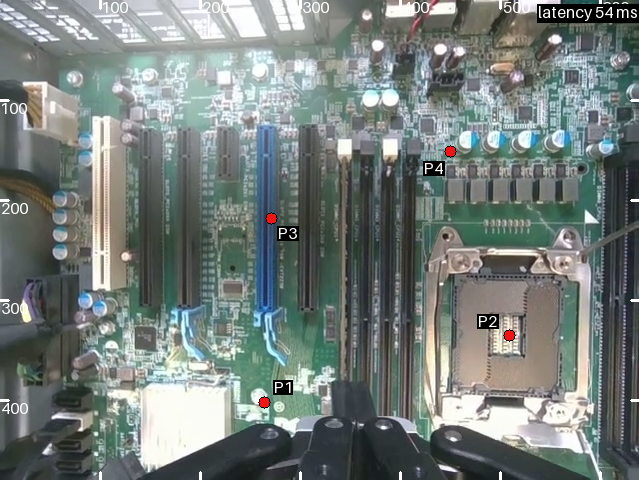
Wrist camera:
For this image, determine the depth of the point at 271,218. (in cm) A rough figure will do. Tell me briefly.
Close to 19cm.

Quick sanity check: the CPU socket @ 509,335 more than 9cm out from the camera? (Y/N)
Y

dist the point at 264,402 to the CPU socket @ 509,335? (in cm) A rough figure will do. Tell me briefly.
Estimated: 13cm.

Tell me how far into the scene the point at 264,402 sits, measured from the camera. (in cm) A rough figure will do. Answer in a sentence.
It's roughly 20cm from the lens.

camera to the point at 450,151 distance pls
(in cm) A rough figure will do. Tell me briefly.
Depth: 19cm.

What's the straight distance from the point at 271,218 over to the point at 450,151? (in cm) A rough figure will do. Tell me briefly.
roughly 9cm

